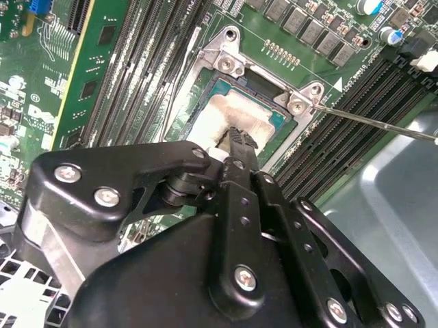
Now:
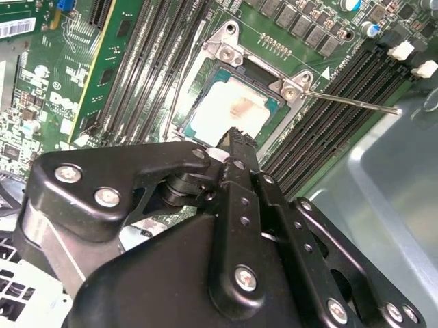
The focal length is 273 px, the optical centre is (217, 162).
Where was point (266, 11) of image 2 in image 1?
[271, 15]
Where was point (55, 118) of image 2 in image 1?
[35, 133]
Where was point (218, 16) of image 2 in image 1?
[216, 20]
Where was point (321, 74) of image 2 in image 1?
[333, 86]
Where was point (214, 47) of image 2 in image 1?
[212, 56]
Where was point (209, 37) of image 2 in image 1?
[205, 45]
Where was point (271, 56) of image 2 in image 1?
[276, 66]
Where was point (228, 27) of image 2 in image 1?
[228, 33]
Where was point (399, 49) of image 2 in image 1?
[425, 59]
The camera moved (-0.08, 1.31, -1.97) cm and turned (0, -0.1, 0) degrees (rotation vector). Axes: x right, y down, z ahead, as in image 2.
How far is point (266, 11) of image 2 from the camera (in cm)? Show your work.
In image 1: (271, 15)
Lens distortion: small
With the camera's turn undone = (271, 15) rotated by (0, 0.1, 0) degrees = (271, 15)
Parallax in x = 271 - 266 = 5 px, too small to triangulate
Depth by eye ≈ 15.0 cm
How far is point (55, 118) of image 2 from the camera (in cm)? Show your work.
In image 1: (35, 133)
Lens distortion: small
With the camera's turn undone = (35, 133) rotated by (0, 0.1, 0) degrees = (36, 133)
Parallax in x = 36 - 55 = -19 px
Pixels from centre = 36 - 217 = -181 px
Depth = (focal length · move right - pixels from centre · move ahead) / parallax = (273 · (-0.08) - (-181) · (-1.97)) / (-19) = (-21.84 - 356.57) / (-19) = -378.41 / (-19) = 19.9 cm
